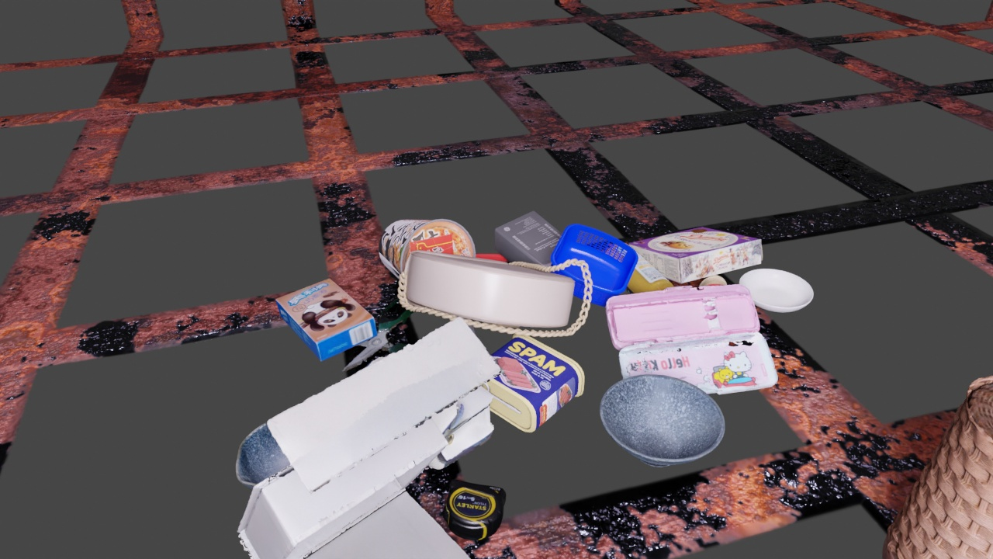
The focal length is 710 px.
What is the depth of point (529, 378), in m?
0.85
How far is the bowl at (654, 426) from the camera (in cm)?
80.6
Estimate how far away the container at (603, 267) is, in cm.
103.3
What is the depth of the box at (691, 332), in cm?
93.3
